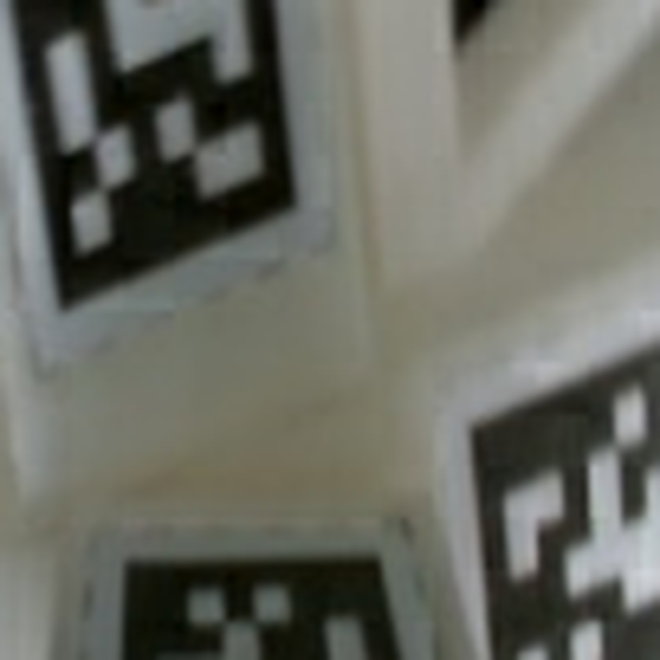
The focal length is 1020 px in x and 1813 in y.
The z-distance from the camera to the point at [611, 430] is 3.6 inches.
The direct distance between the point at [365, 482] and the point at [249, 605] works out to 0.7 inches.
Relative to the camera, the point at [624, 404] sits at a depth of 3.5 inches.
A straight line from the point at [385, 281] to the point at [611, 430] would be 0.8 inches long.
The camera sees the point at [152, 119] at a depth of 3.0 inches.
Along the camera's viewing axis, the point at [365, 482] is 3.4 inches out.
